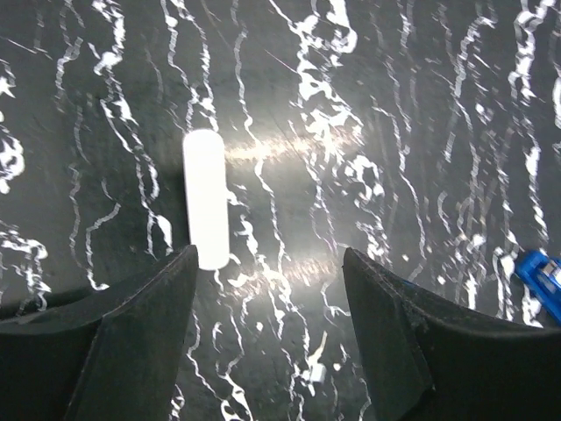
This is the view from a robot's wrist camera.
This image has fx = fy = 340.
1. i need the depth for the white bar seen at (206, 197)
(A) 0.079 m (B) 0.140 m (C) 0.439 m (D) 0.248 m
D
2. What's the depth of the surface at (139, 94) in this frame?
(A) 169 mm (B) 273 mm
B
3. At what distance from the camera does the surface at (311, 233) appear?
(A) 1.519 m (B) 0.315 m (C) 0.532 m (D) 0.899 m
B
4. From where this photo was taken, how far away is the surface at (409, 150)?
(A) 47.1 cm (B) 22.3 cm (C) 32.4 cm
C
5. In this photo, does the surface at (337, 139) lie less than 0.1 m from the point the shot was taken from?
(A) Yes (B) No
B
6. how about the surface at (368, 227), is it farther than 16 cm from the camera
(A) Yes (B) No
A
